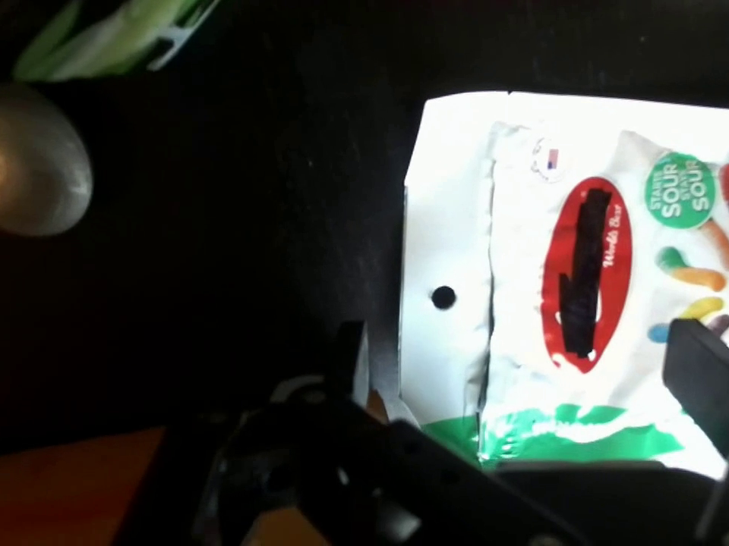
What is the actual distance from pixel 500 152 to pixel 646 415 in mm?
125

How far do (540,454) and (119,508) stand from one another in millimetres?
150

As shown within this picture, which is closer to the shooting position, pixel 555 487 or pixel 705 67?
pixel 555 487

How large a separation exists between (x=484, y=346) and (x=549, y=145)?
7.3 centimetres

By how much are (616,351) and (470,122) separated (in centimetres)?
10.3

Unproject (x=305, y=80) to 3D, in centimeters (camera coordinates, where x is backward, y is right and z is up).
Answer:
(-16.5, -1.7, 5.7)

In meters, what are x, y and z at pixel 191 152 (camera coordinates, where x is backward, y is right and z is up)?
(-0.168, -0.050, 0.035)

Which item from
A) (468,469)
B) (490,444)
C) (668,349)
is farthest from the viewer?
(490,444)

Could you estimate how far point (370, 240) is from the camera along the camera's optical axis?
0.611 ft

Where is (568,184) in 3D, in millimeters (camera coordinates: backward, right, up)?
(-185, 70, 30)

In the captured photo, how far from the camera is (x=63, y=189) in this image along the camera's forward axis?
0.151 m

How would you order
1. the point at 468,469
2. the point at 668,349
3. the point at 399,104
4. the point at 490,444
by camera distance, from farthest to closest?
the point at 490,444 > the point at 399,104 > the point at 668,349 > the point at 468,469

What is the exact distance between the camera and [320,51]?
163 mm

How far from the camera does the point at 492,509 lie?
74 mm

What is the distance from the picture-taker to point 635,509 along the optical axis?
8.2 cm

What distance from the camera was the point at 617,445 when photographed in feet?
0.729

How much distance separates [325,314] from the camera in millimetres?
193

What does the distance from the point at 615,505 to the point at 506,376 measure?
11.8cm

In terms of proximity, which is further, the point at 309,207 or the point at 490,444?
the point at 490,444

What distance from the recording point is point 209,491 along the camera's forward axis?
90 mm

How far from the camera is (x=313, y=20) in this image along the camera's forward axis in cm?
16.0

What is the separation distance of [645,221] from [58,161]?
0.594ft

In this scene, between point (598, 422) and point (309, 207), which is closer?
point (309, 207)
